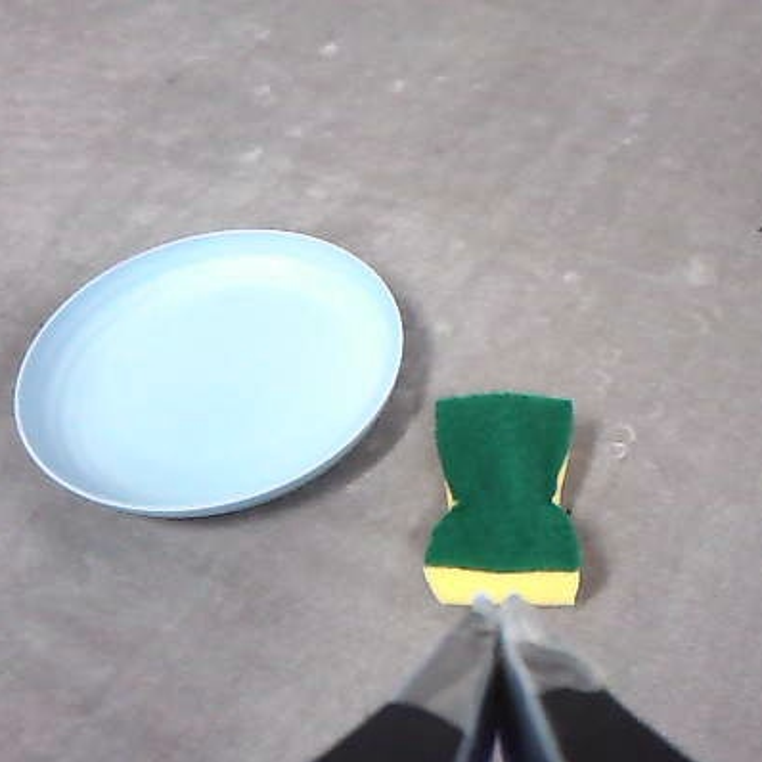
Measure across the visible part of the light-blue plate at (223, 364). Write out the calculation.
Real size: about 19.9 cm
Edge pixels: (21, 437), (397, 312)
Size in the image = sqrt((397 - 21)^2 + (437 - 312)^2) = 396 px
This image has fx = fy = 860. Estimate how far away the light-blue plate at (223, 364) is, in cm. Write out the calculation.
Depth = focal length * real size / size in the image = 860 * 19.9 / 396 = 43.2 cm
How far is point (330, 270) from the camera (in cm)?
50.1
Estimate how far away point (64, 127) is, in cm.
62.7
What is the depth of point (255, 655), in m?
0.38
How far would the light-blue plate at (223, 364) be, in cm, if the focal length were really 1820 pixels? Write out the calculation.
Depth = focal length * real size / size in the image = 1820 * 19.9 / 396 = 91.5 cm
